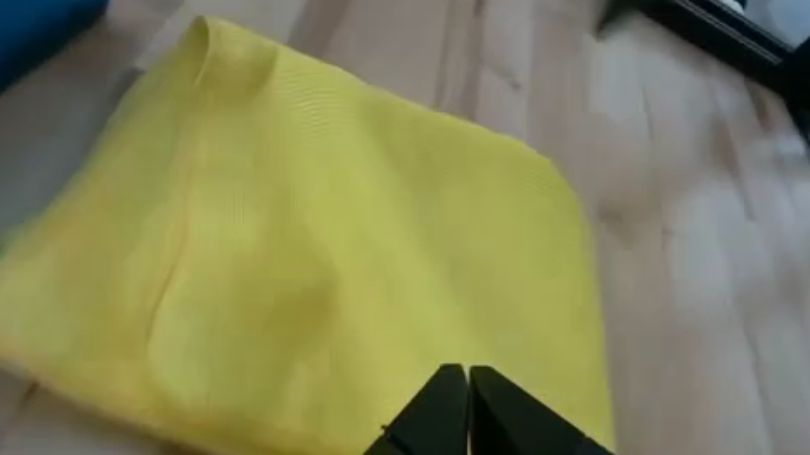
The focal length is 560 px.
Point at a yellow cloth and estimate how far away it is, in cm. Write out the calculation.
Pixel: (302, 241)
Edges: (69, 184), (604, 380)
Apparent span = sqrt((604 - 69)**2 + (380 - 184)**2) = 570 px
Physical span ~ 19.6 cm
Depth = focal length * physical span / apparent span = 560 * 19.6 / 570 = 19.3 cm
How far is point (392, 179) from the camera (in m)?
0.228
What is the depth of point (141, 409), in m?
0.143
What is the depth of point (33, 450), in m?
0.134
